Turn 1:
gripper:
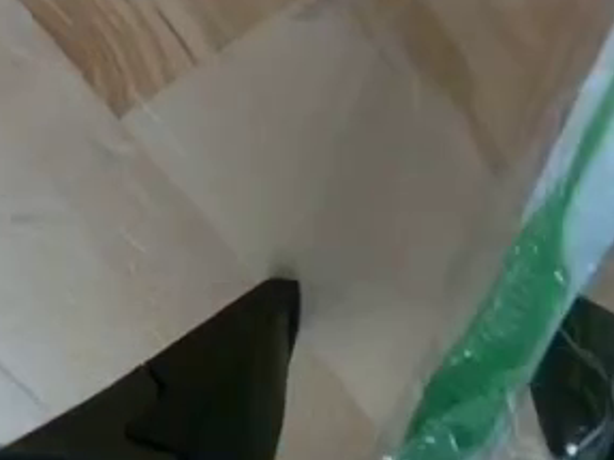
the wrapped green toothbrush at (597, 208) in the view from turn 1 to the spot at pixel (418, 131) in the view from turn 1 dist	2.4 cm
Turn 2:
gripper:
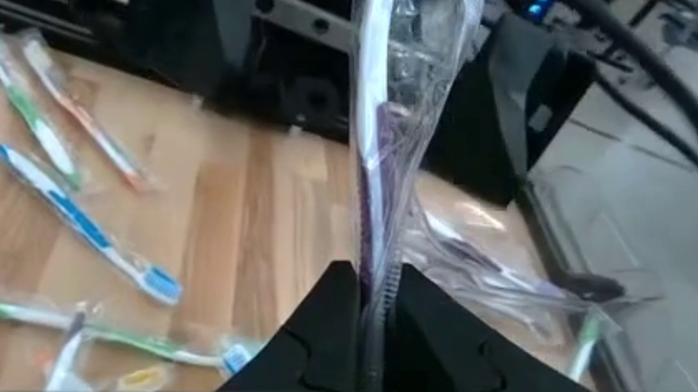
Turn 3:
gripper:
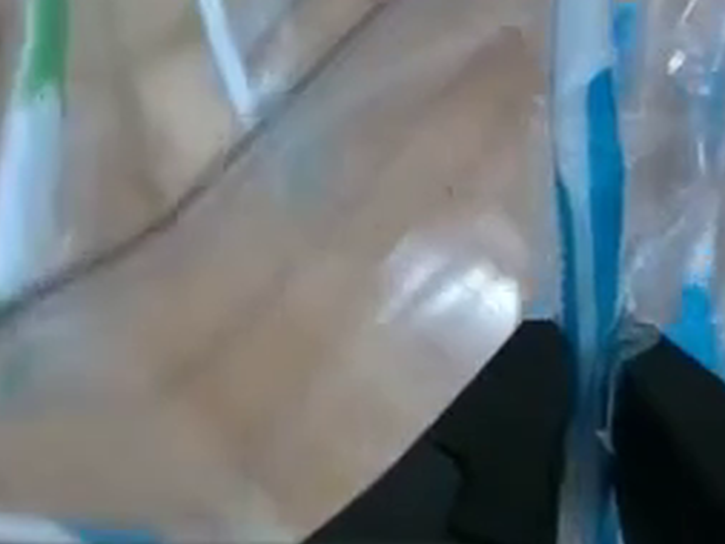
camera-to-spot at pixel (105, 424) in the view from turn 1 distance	6.5 cm
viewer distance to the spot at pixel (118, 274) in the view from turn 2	37.2 cm
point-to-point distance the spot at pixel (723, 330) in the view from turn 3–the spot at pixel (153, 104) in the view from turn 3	16.4 cm
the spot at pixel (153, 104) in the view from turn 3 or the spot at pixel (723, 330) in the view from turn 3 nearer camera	the spot at pixel (723, 330) in the view from turn 3
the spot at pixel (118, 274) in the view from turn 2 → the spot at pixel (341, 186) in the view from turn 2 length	25.1 cm
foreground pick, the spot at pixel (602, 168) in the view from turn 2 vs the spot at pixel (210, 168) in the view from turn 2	the spot at pixel (210, 168) in the view from turn 2
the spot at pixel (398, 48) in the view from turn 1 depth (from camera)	8.1 cm
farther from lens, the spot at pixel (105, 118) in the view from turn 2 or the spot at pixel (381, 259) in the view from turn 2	the spot at pixel (105, 118) in the view from turn 2
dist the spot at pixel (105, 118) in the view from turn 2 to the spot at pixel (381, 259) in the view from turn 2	44.5 cm
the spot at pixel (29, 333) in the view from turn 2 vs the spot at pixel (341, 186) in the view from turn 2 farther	the spot at pixel (341, 186) in the view from turn 2
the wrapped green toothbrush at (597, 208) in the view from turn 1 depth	8.5 cm
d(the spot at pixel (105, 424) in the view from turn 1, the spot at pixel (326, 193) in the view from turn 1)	4.0 cm
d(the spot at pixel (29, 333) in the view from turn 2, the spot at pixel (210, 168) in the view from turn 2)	21.4 cm
